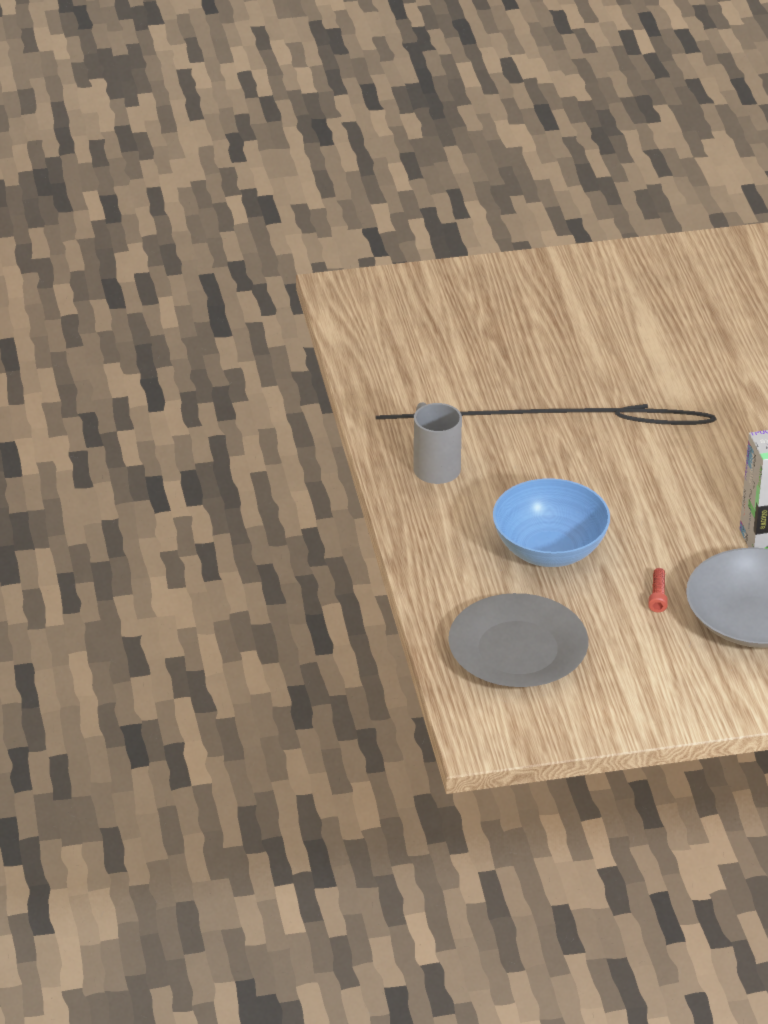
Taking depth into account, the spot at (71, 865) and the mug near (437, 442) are 0.9 metres apart.
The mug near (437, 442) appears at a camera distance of 4.1 metres.
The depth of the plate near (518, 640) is 3.9 metres.
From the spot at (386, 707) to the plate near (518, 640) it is 0.9 metres.
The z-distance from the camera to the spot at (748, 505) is 4.1 metres.
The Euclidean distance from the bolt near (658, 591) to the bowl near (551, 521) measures 0.2 metres.
